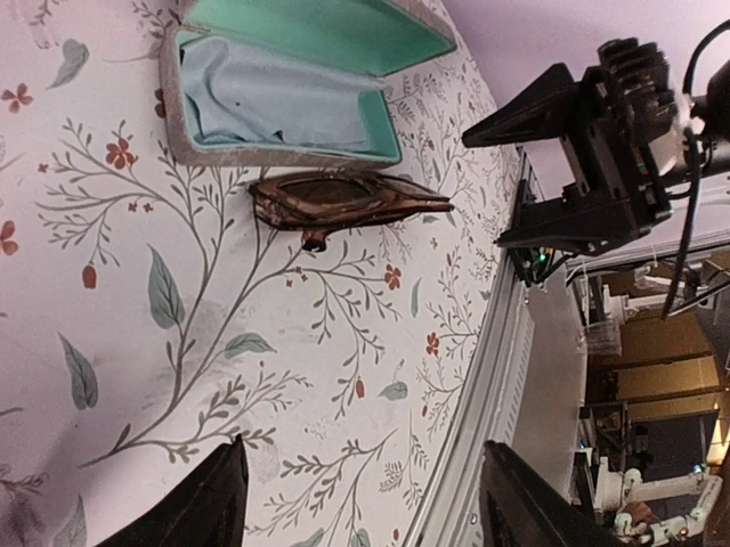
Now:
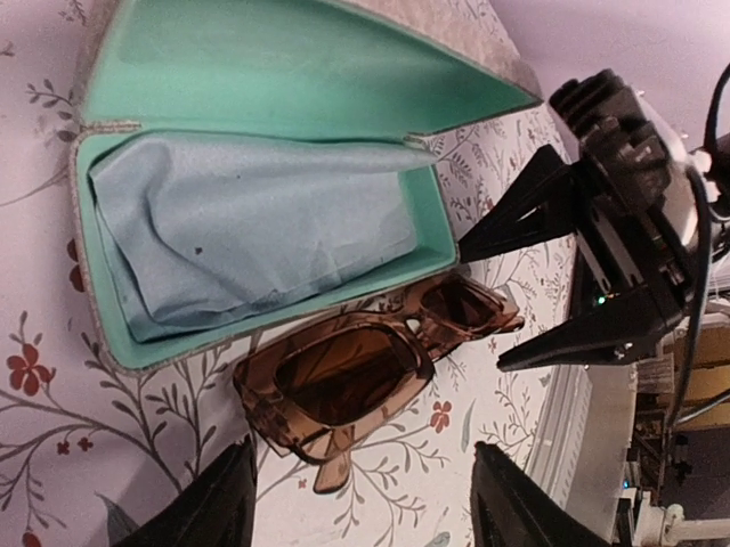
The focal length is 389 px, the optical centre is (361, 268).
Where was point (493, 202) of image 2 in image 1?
[433, 143]
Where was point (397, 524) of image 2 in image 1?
[361, 353]
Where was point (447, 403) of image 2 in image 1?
[397, 270]
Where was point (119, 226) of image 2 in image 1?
[189, 85]
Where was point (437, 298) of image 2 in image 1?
[388, 179]
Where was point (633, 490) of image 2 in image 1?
[589, 450]
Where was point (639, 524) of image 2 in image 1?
[599, 488]
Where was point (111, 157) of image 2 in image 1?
[193, 43]
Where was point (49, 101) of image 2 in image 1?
[145, 14]
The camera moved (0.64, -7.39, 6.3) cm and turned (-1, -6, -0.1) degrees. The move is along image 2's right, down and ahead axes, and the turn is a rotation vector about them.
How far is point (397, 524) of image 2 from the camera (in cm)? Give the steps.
Same point in image 1: (361, 353)
Lens distortion: too large to triangulate
Estimated depth ~ 15.2 cm
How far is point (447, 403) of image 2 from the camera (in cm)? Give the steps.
Same point in image 1: (397, 270)
Lens distortion: too large to triangulate
Estimated depth ~ 19.2 cm
